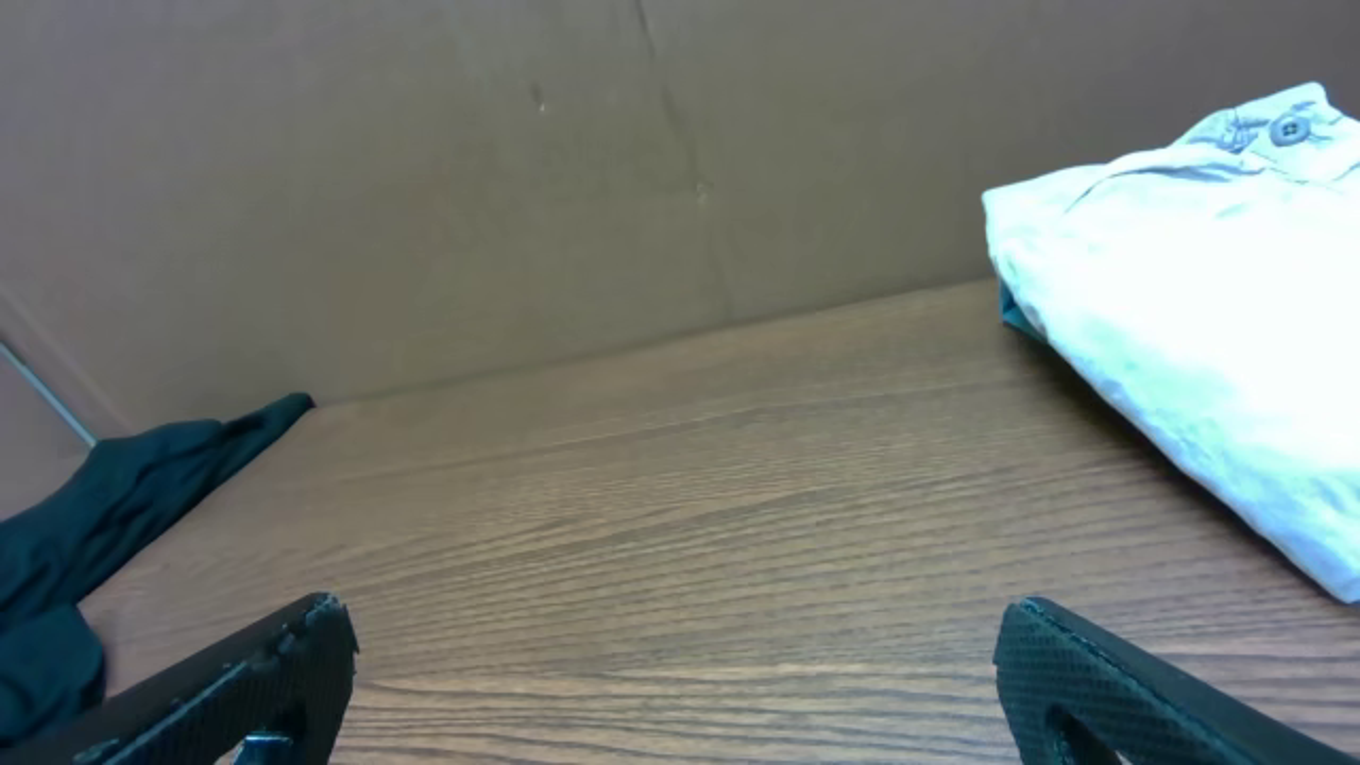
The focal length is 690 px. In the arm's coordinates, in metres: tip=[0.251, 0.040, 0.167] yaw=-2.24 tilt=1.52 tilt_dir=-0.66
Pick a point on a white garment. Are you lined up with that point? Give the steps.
White garment: pixel (1178, 251)
Going straight down, the gripper lands: below the picture
Error right in the picture ≈ 0.234 m
Error up in the picture ≈ 0.265 m
Picture right, in the arm's axes = (cos(yaw), sin(yaw)) = (cos(-2.24), sin(-2.24)) = (-0.620, -0.784)
Picture up, in the arm's axes = (-sin(yaw), cos(yaw)) = (0.784, -0.620)
Move = error right × picture right + error up × picture up = 0.234 × (-0.620, -0.784) + 0.265 × (0.784, -0.620) = (0.063, -0.348) m
Target = tip + move = (0.251, 0.040) + (0.063, -0.348) = (0.314, -0.308) m
Distance to move = √(0.063² + (-0.348)²) = 0.354 m
Lined up (within 0.02 m)? 0.354 ≥ 0.02, so no
